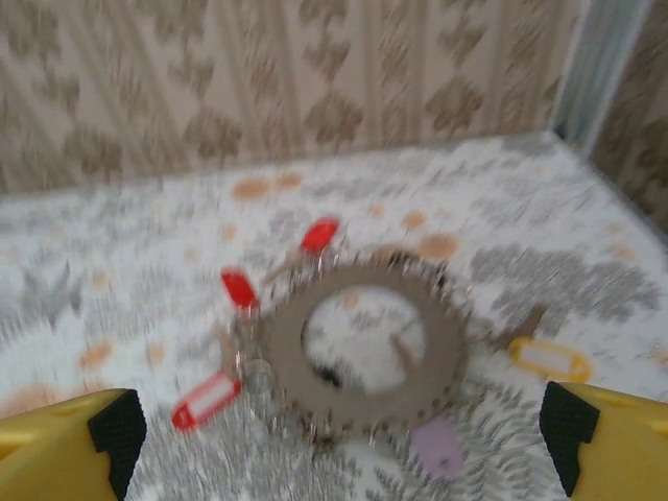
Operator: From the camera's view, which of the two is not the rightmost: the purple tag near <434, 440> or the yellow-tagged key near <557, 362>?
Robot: the purple tag
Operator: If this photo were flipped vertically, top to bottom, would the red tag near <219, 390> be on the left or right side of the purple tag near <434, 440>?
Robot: left
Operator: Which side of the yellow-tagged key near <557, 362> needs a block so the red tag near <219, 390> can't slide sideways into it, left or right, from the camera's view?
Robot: left
